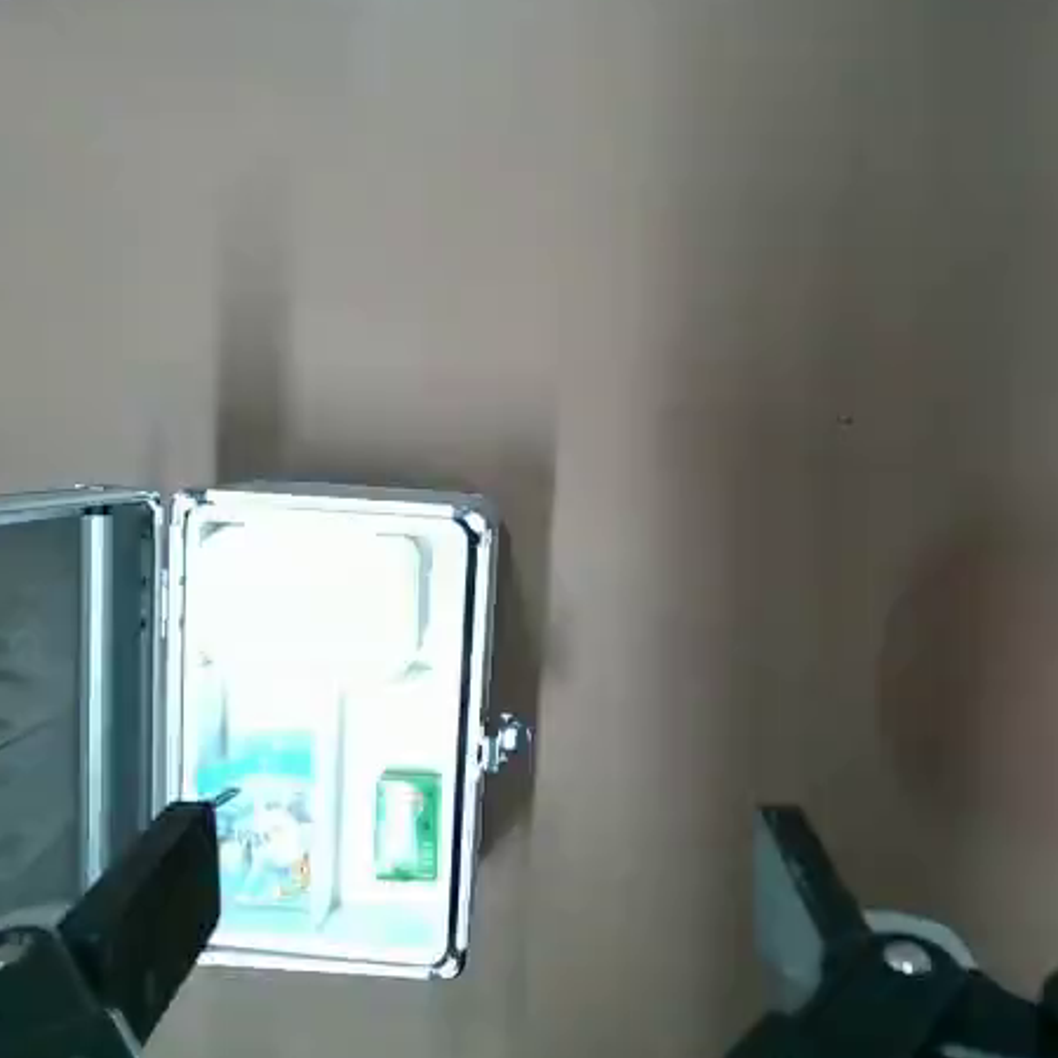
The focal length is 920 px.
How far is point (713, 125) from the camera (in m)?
0.55
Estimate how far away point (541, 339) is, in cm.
56.6
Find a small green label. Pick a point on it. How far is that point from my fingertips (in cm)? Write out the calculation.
Where the fingertips would meet: pixel (491, 819), depth: about 15.6 cm
Small green label: pixel (407, 805), depth: about 49.5 cm
Ahead = object depth - fingertip depth = 49.5 - 15.6 = 33.9 cm
Right of the fingertips: about -6.4 cm
Down from the fingertips: about 10.3 cm
Straight-line distance = sqrt(ahead^2 + right^2 + down^2) = sqrt(33.9^2 + (-6.4)^2 + 10.3^2) = 36.0 cm
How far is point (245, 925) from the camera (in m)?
0.49
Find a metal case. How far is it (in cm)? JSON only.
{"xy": [351, 744], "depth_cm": 49.7}
